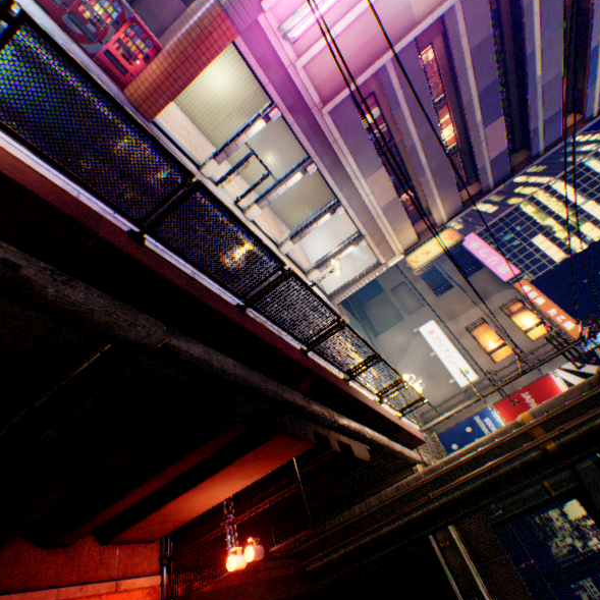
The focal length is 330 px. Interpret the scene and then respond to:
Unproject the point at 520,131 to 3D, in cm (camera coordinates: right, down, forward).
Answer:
(1284, -978, 1870)

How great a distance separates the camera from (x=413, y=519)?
1251cm

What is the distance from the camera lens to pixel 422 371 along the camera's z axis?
86.9 ft

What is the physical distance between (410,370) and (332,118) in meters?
20.5

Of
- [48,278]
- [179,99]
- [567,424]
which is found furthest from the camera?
[179,99]

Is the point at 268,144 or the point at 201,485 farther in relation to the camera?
the point at 268,144

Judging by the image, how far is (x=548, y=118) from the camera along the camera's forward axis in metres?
17.1

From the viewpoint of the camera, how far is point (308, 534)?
47.0 ft

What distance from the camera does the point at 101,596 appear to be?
7874 millimetres

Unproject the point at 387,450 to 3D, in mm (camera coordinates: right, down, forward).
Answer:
(3402, 5843, 12459)

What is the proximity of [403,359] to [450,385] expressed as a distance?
438 centimetres

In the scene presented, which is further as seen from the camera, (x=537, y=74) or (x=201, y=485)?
(x=537, y=74)

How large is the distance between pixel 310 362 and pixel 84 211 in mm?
5475

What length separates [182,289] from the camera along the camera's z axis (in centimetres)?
517

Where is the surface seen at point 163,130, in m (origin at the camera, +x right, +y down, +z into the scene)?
(-5.55, -6.88, 13.54)

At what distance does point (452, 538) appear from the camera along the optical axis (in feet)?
43.5

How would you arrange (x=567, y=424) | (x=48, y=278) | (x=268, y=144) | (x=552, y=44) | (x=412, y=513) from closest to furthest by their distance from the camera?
1. (x=48, y=278)
2. (x=567, y=424)
3. (x=412, y=513)
4. (x=552, y=44)
5. (x=268, y=144)

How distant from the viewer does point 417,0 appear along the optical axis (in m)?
12.2

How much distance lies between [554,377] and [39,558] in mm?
27620

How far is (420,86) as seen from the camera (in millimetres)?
14145

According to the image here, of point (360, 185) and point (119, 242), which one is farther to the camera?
point (360, 185)

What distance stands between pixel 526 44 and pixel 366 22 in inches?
307

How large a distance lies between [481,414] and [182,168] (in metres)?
25.8
